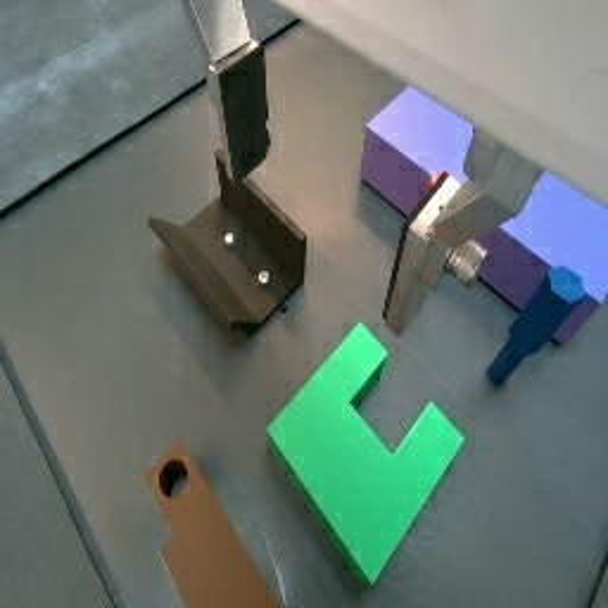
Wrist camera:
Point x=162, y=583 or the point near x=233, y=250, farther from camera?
point near x=233, y=250
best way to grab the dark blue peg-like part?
Pinch it across its thicker section.
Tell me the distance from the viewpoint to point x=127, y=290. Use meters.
0.350
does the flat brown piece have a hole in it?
Yes, there's a round hole near its upper end.
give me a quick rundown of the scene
Two gripper fingers reach in from the top over a grey work surface. Below and around them are a black angled bracket, a green notched block, a long purple block, a dark blue peg-like part and a flat brown piece that runs out of the bottom of the frame. The parts are spread out, and nothing is held between the fingers.
